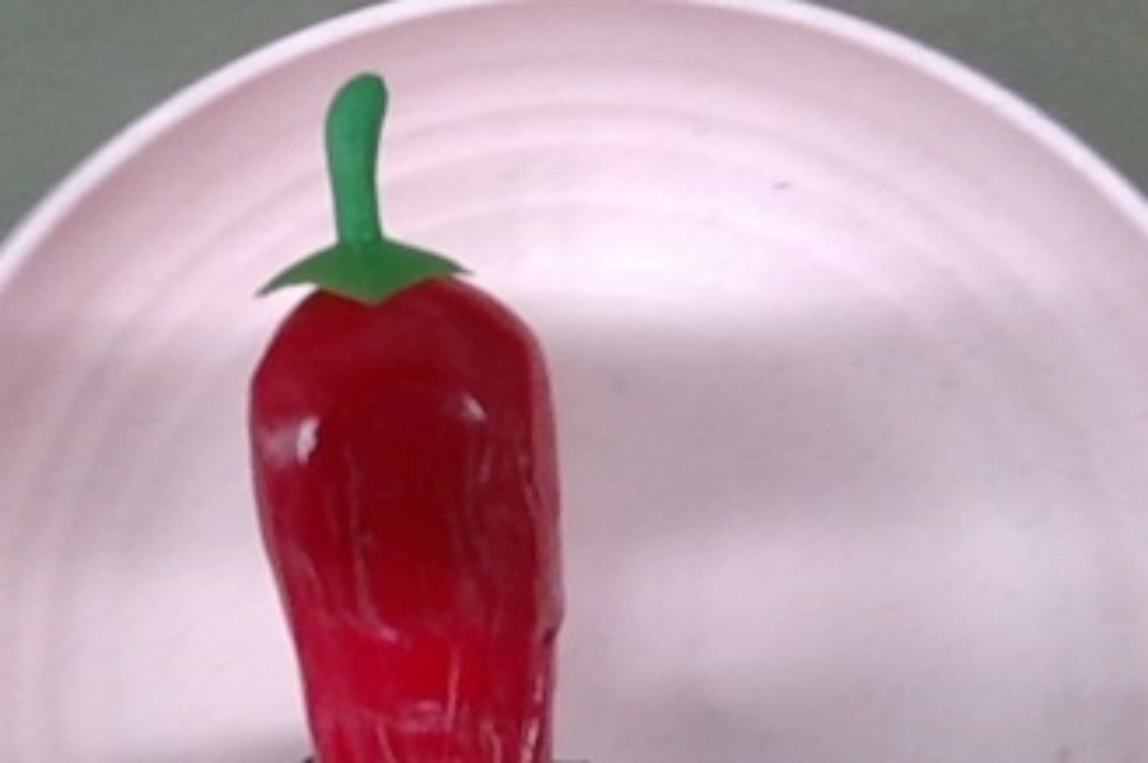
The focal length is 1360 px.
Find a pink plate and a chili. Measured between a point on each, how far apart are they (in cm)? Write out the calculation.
Pink plate: at (974, 530), depth ≈ 19.0 cm
Chili: at (407, 565), depth ≈ 12.3 cm
Offset across the image ≈ 7.4 cm
Depth offset = 19.0 - 12.3 = 6.7 cm
Total distance = √(offset across the image² + depth offset²) = √(7.4² + 6.7²) = 10.0 cm
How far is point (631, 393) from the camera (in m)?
0.191
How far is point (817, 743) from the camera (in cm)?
19.3
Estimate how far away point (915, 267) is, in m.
0.185
